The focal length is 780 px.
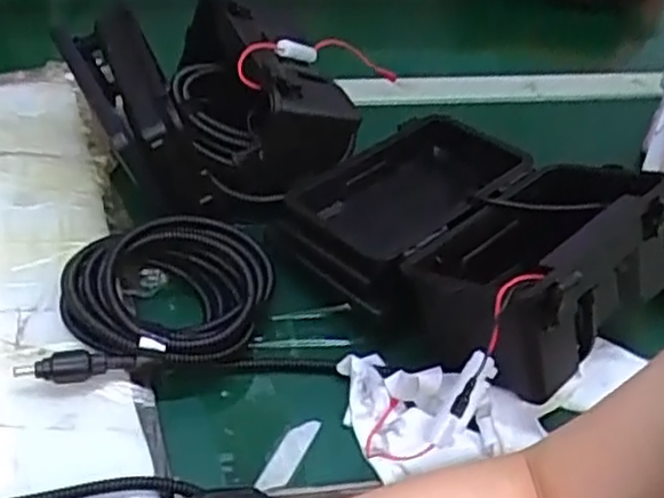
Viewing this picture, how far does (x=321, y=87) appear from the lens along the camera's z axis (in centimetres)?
55.0

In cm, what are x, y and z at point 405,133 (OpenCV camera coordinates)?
(5.5, -8.7, 59.0)

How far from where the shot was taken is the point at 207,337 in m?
0.47

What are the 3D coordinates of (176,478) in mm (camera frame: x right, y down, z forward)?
(-85, 125, 427)

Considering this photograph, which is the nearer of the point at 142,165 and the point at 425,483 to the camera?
the point at 425,483

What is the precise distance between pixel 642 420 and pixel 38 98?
52.4cm

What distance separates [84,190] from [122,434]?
0.21 meters

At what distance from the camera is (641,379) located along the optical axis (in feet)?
1.20

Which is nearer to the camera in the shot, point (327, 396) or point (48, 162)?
point (327, 396)

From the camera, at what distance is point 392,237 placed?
529 mm

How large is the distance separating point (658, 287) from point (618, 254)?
0.06 m

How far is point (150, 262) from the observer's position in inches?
21.03

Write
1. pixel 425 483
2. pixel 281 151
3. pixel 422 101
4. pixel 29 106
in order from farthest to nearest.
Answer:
pixel 422 101 > pixel 29 106 > pixel 281 151 > pixel 425 483

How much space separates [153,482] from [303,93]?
264mm

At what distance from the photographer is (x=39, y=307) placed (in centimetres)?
48.9

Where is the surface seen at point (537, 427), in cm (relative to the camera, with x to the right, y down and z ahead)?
(12.3, 10.7, 46.9)

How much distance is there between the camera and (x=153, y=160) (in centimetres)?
50.1

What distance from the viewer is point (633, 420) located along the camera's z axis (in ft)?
1.16

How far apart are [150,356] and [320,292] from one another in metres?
0.12

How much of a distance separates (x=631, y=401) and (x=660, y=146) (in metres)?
0.27

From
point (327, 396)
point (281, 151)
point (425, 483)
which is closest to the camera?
point (425, 483)

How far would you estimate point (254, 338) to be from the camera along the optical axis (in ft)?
1.65

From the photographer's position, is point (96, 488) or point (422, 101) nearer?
point (96, 488)
